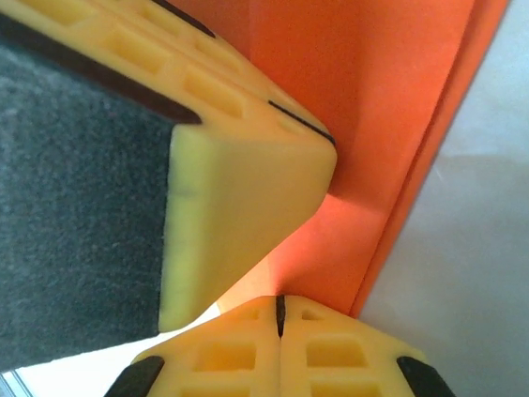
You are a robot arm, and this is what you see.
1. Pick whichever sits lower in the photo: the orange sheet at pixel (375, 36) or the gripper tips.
The gripper tips.
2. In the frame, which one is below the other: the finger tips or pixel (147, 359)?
Pixel (147, 359).
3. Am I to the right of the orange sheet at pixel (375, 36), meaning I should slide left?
No.
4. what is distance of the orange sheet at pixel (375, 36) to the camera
6.7 centimeters.
